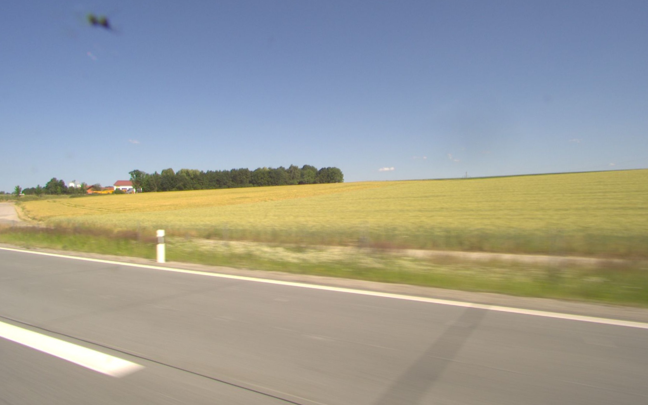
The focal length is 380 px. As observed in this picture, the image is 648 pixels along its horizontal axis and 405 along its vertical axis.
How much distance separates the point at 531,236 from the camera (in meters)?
20.5

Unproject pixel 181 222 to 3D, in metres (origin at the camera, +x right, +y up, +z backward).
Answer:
(-13.86, -1.85, -36.40)

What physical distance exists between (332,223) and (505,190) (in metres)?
51.6

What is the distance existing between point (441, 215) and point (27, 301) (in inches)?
1177

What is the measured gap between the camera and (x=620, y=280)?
7.88 m

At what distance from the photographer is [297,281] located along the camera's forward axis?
8.65m

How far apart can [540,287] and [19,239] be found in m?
26.9

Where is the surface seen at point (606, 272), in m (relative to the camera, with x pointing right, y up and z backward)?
(5.66, -1.36, -7.93)

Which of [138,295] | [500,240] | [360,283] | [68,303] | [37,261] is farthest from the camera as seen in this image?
[500,240]

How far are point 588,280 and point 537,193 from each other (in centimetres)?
5518

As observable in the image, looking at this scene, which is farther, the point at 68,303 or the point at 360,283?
the point at 360,283

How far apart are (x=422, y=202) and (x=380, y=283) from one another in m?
46.1

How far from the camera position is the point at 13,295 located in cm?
691

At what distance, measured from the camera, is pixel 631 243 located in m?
18.9

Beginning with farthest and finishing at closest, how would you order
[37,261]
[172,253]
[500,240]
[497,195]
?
[497,195] > [500,240] > [172,253] > [37,261]

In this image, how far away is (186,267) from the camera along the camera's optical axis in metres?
11.0

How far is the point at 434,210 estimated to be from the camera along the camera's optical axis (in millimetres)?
39157

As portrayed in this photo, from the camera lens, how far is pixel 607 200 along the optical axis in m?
41.2

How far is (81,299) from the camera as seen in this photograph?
6.63 meters

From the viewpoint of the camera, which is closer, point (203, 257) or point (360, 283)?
point (360, 283)

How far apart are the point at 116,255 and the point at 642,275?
15.9 m

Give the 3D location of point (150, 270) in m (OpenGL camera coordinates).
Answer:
(-4.74, -1.80, -10.13)
